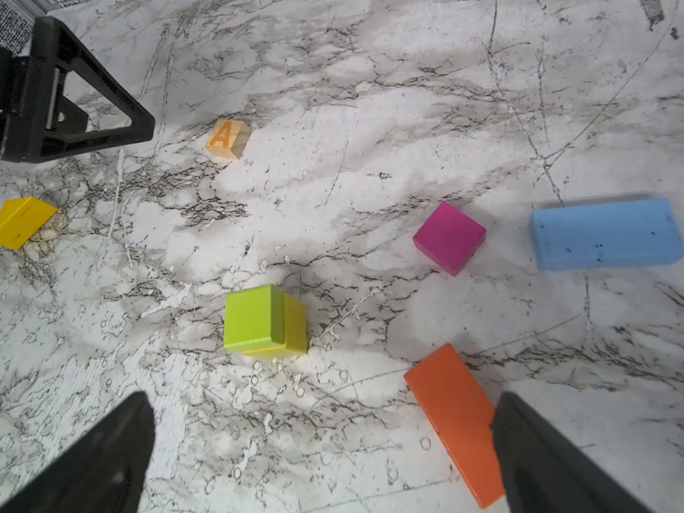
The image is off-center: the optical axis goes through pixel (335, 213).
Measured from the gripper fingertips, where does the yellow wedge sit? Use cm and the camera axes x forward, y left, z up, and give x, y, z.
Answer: (27.0, 30.7, 3.7)
